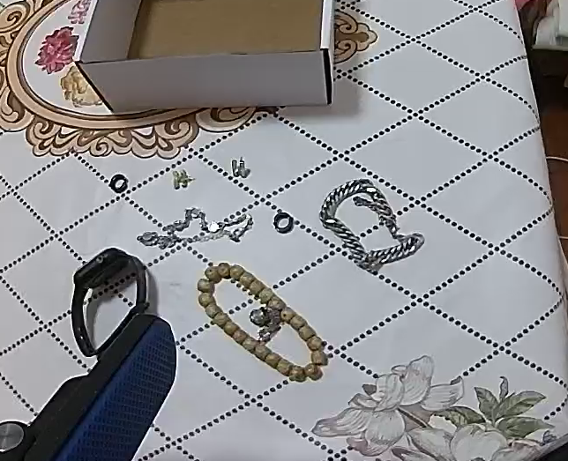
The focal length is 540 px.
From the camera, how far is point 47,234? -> 0.384 m
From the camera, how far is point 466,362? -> 0.322 m
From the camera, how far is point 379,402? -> 0.323 m
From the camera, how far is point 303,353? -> 0.339 m
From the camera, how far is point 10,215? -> 0.393 m
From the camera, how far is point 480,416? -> 0.312 m
